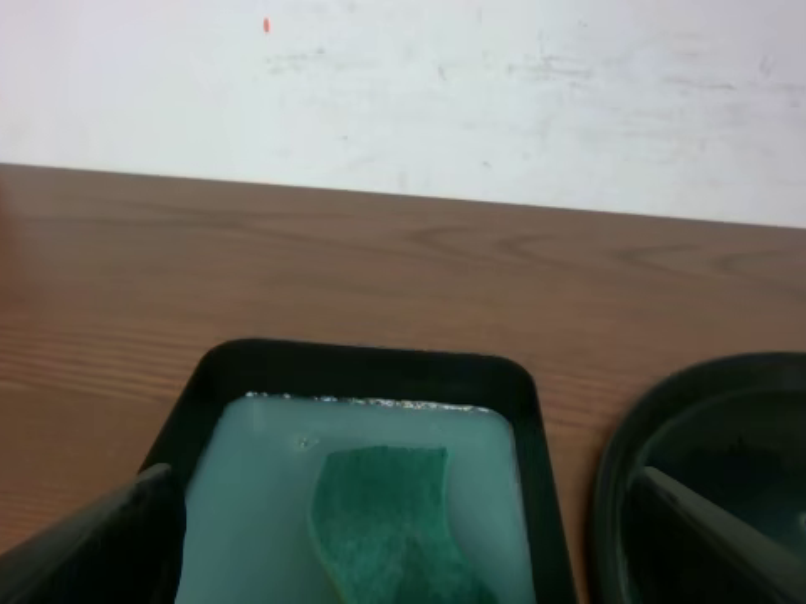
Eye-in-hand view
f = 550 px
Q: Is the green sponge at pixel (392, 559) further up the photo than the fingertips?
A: Nope.
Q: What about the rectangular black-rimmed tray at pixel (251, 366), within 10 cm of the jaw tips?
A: Nope.
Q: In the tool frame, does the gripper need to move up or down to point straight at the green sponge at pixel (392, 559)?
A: down
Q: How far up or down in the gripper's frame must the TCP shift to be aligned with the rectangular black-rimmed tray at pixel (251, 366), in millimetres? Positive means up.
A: -104
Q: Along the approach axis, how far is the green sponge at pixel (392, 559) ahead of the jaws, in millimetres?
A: 85
